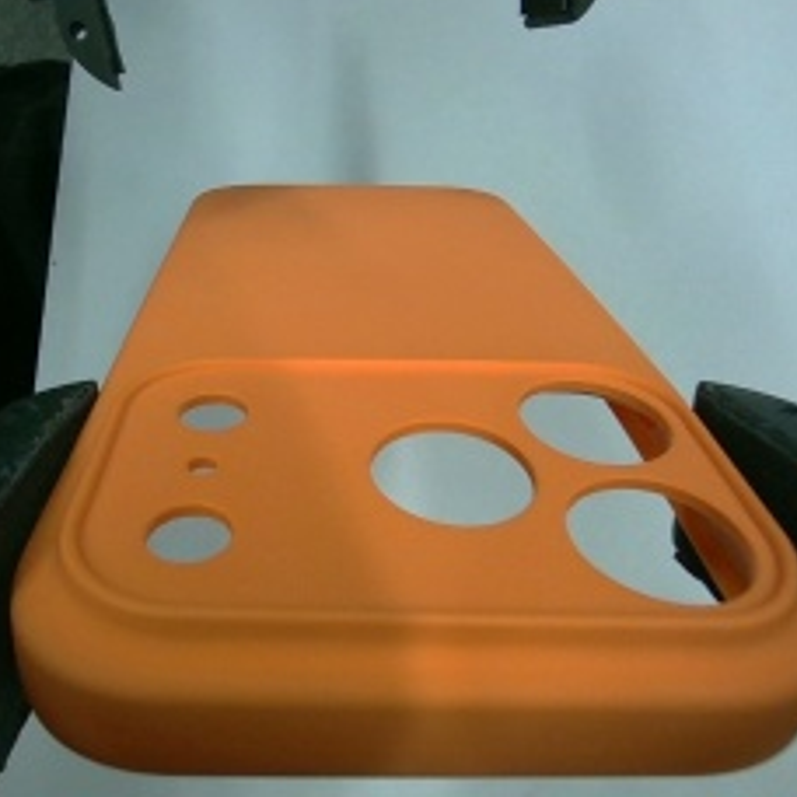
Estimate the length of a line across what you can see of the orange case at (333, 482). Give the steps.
Actual size ~ 6.7 cm
Edge pixels: (61, 482), (742, 482)
Size in the image = 742 - 61 = 681 px
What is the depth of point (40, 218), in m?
0.35
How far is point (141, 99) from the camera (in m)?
0.27
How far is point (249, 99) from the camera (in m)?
0.27
